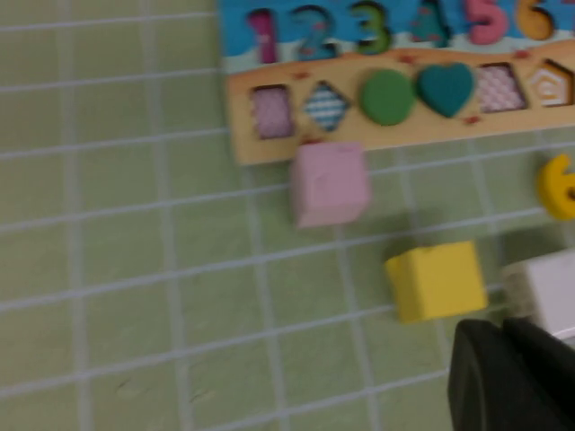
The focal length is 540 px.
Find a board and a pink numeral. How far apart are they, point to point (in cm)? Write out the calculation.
Board: at (382, 74), depth ≈ 36.7 cm
Pink numeral: at (490, 18), depth ≈ 39.2 cm
Offset across the image ≈ 9.3 cm
Depth offset = 39.2 - 36.7 = 2.5 cm
Straight-line distance = sqrt(offset across the image^2 + depth offset^2) = sqrt(9.3^2 + 2.5^2) = 9.6 cm
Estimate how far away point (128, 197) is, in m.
0.328
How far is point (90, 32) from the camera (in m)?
0.362
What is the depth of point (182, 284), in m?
0.315
